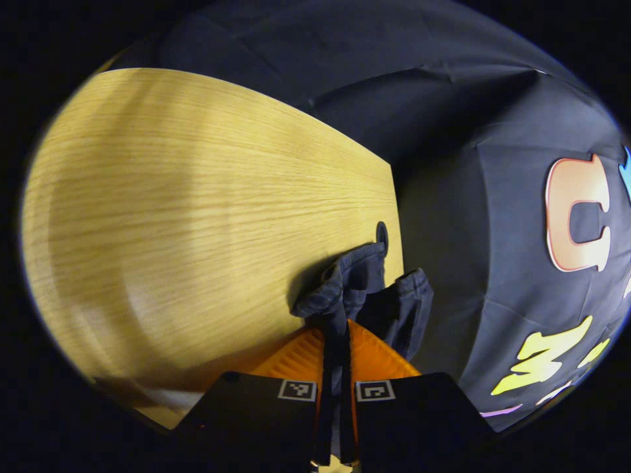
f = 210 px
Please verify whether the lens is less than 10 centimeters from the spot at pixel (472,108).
No
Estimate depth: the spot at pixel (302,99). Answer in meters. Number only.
0.378
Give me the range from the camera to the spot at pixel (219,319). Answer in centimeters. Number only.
8.8
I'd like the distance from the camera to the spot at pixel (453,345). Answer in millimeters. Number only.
332
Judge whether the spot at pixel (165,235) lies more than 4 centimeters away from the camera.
Yes
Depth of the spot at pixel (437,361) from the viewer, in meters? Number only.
0.358
